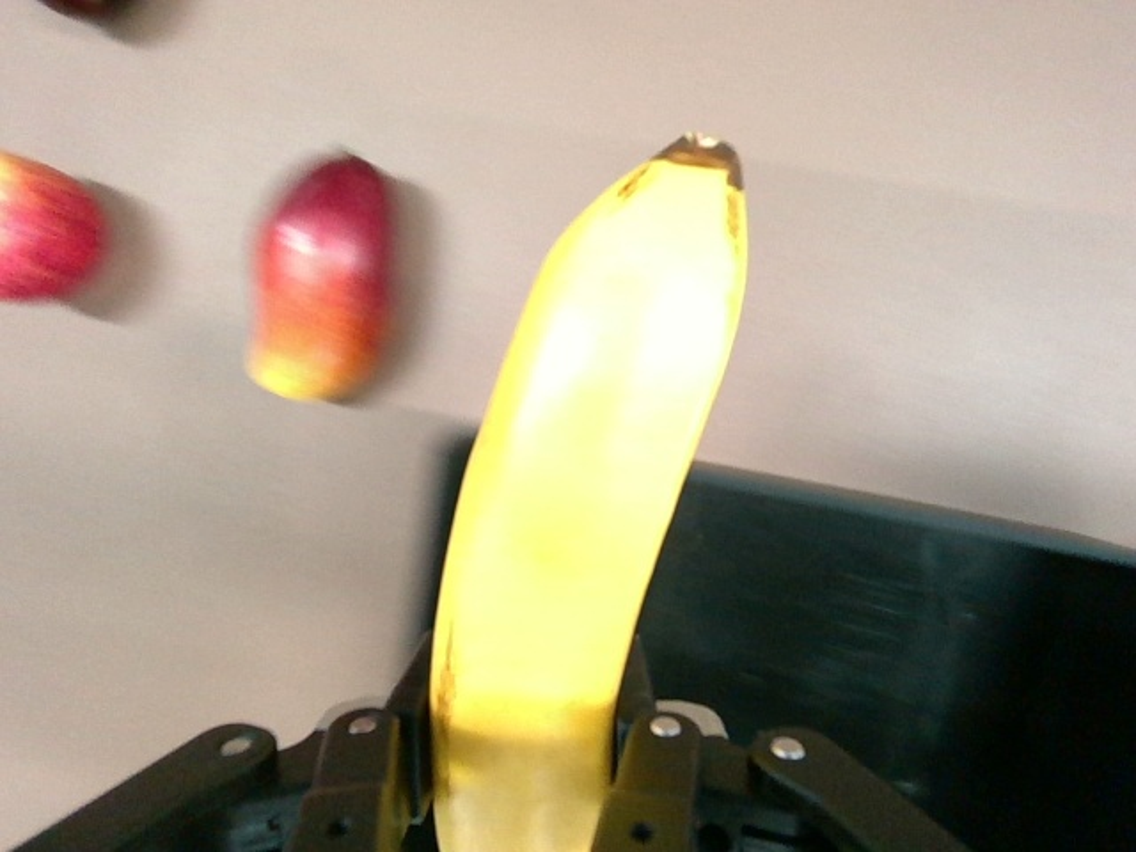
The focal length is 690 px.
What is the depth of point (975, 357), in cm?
33.7
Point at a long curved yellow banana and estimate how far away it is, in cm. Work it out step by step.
Location: (613, 368)
Edge pixels: (470, 465), (670, 520)
Span in the image = sqrt((670 - 470)**2 + (520 - 465)**2) = 207 px
Physical span ~ 3.6 cm
Depth = focal length * physical span / span in the image = 690 * 3.6 / 207 = 12.0 cm
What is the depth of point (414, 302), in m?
0.36
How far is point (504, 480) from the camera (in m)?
0.12
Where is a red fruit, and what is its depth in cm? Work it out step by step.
Location: (54, 226)
Edge pixels: (53, 169), (53, 297)
Span in the image = 297 - 169 = 128 px
Physical span ~ 6.3 cm
Depth = focal length * physical span / span in the image = 690 * 6.3 / 128 = 34.0 cm
